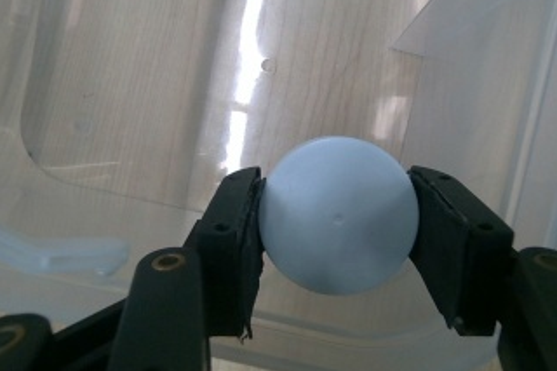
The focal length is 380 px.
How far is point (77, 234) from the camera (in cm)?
17.6
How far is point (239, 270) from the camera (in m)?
0.074
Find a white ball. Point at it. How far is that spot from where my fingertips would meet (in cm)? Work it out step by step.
Where the fingertips would meet: at (328, 201), depth ~ 11.4 cm
White ball: at (338, 213), depth ~ 8.2 cm
Ahead = object depth - fingertip depth = 8.2 - 11.4 = -3.2 cm
Right of the fingertips ~ 0.0 cm
Down from the fingertips ~ 0.1 cm
Straight-line distance = sqrt(ahead**2 + right**2 + down**2) = sqrt((-3.2)**2 + 0.0**2 + 0.1**2) = 3.2 cm
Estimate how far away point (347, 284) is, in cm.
8.3
